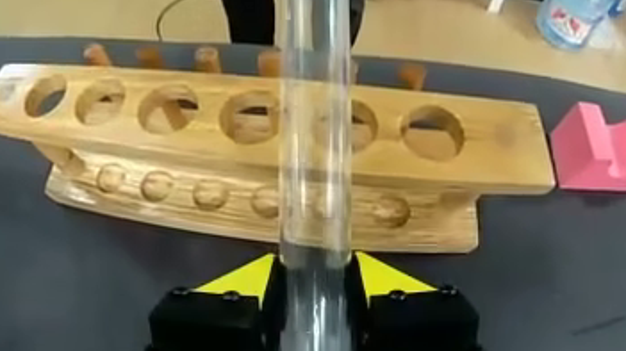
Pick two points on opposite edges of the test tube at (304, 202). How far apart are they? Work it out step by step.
Actual size ~ 1.9 cm
Endpoints: (280, 202), (350, 202)
Apparent size = 350 - 280 = 70 px
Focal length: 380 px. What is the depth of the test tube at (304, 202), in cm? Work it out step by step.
Distance from the camera = focal length * actual size / apparent size = 380 * 1.9 / 70 = 10.3 cm
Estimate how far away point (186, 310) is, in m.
0.071
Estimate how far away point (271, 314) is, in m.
0.085
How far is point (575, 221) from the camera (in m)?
0.191
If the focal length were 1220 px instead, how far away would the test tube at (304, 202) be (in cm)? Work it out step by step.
Distance from the camera = focal length * actual size / apparent size = 1220 * 1.9 / 70 = 33.1 cm
